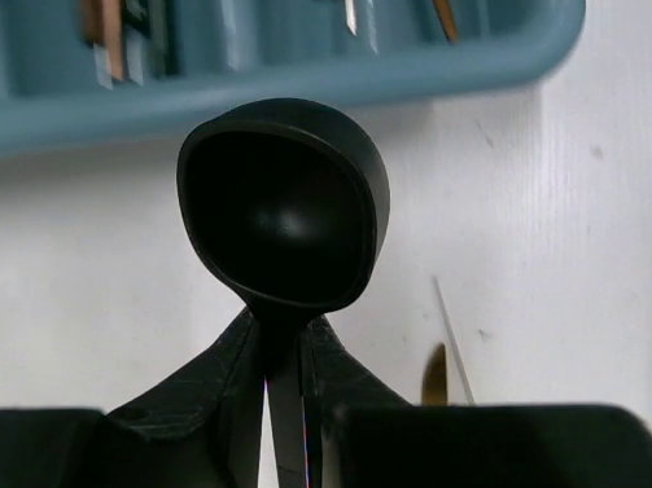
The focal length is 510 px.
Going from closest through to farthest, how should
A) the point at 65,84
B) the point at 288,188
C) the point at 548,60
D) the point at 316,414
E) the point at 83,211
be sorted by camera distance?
1. the point at 316,414
2. the point at 288,188
3. the point at 548,60
4. the point at 65,84
5. the point at 83,211

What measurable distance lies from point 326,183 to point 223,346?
45 mm

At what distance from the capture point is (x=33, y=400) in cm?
28.9

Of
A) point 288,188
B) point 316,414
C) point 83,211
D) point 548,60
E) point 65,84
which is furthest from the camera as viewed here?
point 83,211

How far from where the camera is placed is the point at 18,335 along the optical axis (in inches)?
11.30

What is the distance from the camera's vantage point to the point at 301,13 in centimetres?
26.5

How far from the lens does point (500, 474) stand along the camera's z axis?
3.1cm

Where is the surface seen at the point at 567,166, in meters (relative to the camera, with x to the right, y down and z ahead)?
(0.136, -0.044, 0.293)

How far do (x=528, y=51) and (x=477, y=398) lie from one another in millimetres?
191

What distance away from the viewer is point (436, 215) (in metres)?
0.29

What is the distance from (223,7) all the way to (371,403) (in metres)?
0.21

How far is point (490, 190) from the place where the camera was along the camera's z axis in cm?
29.2

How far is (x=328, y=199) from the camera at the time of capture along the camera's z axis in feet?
0.40

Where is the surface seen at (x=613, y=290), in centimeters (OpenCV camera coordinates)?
(16.5, 2.7, 29.6)

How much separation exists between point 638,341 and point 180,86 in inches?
11.15

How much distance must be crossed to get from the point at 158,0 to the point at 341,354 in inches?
9.54

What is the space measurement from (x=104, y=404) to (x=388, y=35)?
26.3cm

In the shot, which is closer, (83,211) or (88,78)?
(88,78)

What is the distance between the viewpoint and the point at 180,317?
28.9 cm

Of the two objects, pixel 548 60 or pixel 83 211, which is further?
pixel 83 211

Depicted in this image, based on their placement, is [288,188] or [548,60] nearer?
[288,188]

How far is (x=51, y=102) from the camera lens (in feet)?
0.63

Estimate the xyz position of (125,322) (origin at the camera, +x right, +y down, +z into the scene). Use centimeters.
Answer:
(-11.7, 4.6, 28.8)
